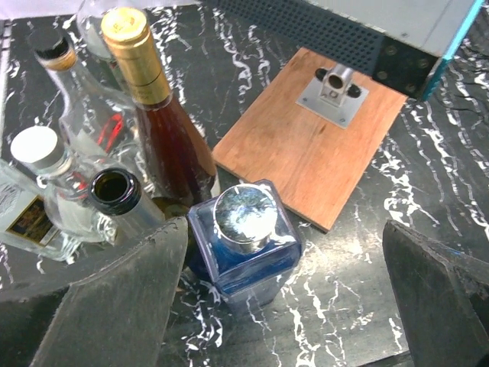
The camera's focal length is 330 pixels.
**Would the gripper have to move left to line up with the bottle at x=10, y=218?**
Yes

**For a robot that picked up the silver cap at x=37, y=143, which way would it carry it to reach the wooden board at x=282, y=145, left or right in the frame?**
Right

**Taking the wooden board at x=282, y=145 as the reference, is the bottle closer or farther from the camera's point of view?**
Closer

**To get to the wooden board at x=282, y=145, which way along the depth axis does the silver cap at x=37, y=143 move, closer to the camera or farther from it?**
Farther

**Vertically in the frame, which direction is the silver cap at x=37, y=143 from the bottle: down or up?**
Up

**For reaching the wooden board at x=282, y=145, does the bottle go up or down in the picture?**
Up

